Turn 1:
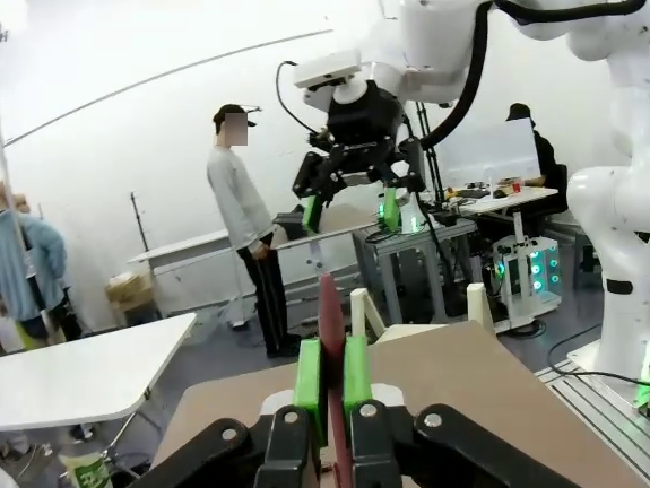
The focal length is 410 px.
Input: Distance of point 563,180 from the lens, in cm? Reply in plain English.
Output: About 265 centimeters from the camera.
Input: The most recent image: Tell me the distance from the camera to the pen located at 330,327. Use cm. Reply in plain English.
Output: 15 centimeters, roughly.
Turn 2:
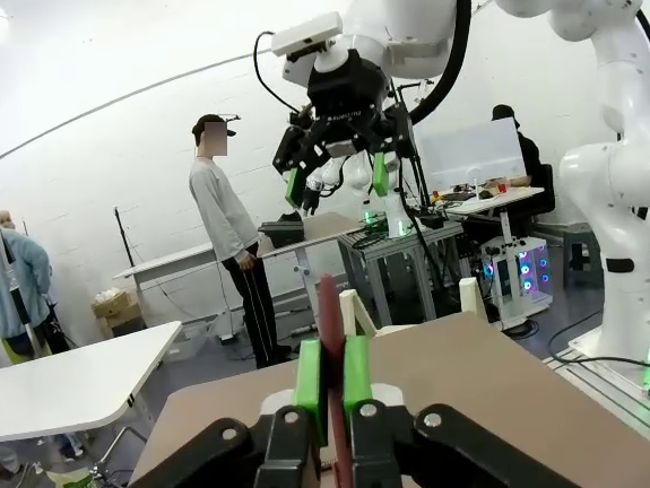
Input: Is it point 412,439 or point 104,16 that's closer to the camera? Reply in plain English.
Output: Should be point 412,439.
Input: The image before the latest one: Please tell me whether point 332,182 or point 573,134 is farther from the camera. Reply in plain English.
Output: Point 573,134, by depth.
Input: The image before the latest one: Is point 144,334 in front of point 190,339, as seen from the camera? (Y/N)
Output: Y
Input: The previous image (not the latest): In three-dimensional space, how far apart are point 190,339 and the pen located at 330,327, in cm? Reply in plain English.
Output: The distance is about 375 centimeters.
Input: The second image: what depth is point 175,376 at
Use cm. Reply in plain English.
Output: Its depth is about 303 centimeters.
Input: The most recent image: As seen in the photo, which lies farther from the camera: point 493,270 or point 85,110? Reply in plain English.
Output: Point 85,110, by depth.
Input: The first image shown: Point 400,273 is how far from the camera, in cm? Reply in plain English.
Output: Around 302 centimeters.
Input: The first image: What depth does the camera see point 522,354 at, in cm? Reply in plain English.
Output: 205 centimeters from the camera.
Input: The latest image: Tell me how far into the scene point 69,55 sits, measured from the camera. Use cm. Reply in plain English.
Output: Estimated at 363 centimeters.
